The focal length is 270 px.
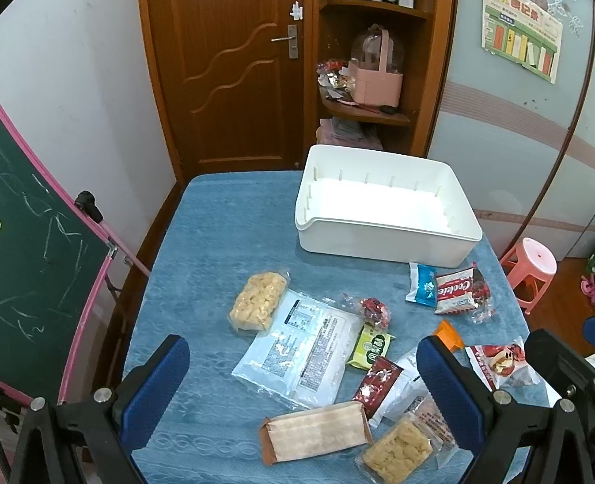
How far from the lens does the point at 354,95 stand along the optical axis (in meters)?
0.899

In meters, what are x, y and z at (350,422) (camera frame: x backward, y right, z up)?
(-0.256, 0.061, -0.204)

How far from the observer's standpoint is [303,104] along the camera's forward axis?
1.347 metres

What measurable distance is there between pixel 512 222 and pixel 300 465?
1.425 m

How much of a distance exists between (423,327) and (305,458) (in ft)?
0.804

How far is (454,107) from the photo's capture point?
28.35 inches

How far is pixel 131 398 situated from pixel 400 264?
0.438 m

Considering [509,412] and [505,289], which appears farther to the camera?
[505,289]

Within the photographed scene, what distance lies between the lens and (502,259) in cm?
118.2

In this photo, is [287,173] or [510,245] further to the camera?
[510,245]

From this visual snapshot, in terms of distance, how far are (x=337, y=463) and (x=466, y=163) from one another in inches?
41.17

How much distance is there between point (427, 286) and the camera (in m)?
0.384

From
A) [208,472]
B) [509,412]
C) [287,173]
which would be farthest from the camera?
[287,173]

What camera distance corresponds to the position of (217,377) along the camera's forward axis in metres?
0.312

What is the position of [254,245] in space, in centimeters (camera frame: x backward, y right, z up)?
(-47.2, -7.5, -0.6)

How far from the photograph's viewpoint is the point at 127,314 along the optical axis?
3.493 feet

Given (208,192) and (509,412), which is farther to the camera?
(208,192)

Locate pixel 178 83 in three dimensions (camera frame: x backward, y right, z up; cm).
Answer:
(-122.2, -65.5, 89.2)

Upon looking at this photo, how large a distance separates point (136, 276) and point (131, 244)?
162mm

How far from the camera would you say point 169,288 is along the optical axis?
40.8 cm

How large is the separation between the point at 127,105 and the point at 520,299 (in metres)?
2.175

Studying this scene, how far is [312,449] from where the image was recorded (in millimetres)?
240

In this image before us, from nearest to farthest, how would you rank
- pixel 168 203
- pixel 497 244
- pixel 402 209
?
pixel 402 209 → pixel 497 244 → pixel 168 203
